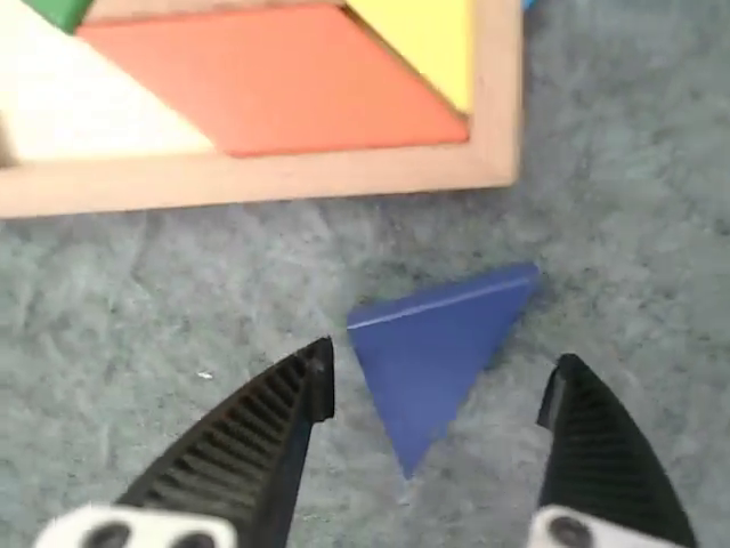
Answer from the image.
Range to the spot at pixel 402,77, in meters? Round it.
About 0.10 meters from the camera.
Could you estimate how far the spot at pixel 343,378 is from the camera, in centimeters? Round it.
Its depth is about 14 centimeters.
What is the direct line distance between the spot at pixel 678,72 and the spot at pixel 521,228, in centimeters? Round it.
~4 centimeters
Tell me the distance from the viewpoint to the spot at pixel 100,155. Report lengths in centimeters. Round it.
Approximately 11 centimeters.
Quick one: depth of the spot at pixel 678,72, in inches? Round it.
The camera is 4 inches from the spot at pixel 678,72.
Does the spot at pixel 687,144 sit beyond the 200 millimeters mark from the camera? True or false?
False
